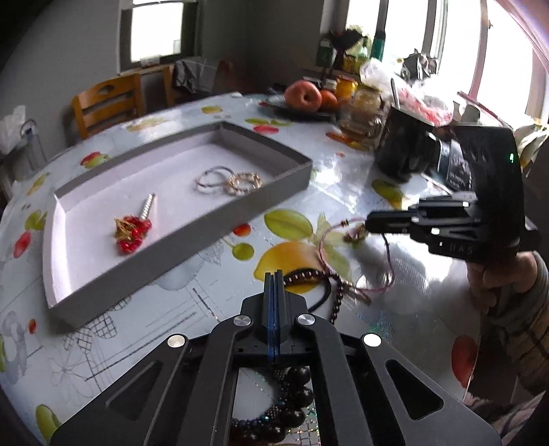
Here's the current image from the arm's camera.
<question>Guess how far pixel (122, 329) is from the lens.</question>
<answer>4.5 inches</answer>
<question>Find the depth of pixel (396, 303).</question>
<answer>6.1 inches</answer>
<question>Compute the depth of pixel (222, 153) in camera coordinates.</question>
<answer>11.8 inches</answer>
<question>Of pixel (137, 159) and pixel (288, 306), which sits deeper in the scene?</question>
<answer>Pixel (137, 159)</answer>
